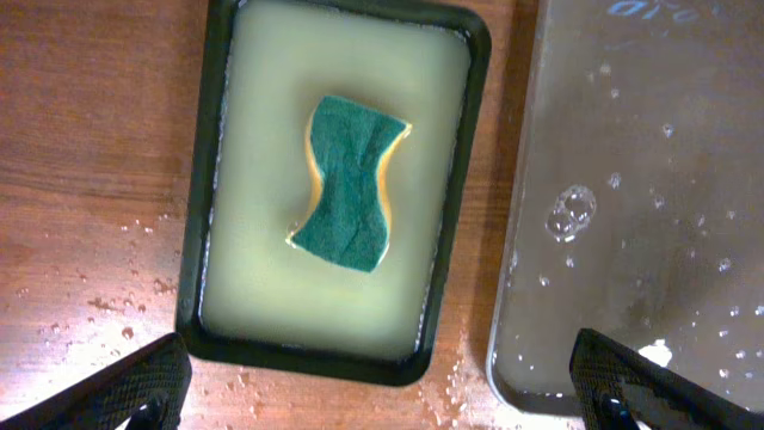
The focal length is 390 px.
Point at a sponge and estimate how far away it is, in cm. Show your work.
Location: (353, 135)
Opposite edges: (333, 261), (363, 107)
Apparent size = √((363 - 333)² + (261 - 107)²) = 157 px
Actual size ≈ 11.3 cm
Depth = focal length · actual size / apparent size = 390 · 11.3 / 157 = 28.1 cm
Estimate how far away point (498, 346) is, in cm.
32.9
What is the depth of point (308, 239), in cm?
28.5
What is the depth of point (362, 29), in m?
0.291
